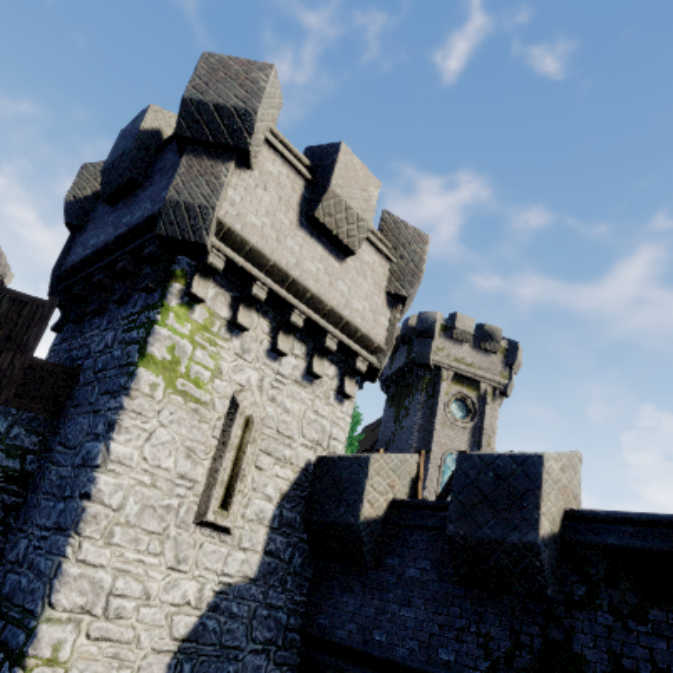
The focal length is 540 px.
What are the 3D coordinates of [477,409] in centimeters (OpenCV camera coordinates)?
(920, 487, 3551)

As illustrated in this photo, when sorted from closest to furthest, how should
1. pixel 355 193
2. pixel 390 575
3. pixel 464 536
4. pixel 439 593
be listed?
pixel 464 536 < pixel 439 593 < pixel 390 575 < pixel 355 193

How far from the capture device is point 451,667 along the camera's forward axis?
24.6 feet

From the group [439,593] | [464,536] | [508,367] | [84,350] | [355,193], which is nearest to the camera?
[464,536]

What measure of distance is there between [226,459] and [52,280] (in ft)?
21.5

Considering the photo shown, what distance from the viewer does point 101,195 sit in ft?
37.2

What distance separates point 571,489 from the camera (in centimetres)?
800

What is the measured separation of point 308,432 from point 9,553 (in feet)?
17.9

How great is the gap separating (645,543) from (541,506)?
48.9 inches

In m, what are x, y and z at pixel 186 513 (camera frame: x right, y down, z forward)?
(-2.37, 2.79, 8.12)

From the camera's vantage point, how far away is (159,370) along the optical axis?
323 inches

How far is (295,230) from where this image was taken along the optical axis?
1035 centimetres

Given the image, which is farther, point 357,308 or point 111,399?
point 357,308

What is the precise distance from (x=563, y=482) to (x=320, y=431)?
462cm

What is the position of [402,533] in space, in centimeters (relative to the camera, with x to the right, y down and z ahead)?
(112, 341, 908)

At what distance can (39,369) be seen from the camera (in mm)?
9387

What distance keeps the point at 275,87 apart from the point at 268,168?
145 centimetres

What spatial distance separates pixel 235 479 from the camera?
8.79 meters

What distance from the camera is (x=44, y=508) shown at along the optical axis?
7.80 m

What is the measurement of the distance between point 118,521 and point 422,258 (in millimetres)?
8640

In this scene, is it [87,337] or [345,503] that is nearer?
[345,503]

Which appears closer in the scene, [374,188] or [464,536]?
[464,536]

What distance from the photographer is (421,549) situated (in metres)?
8.70
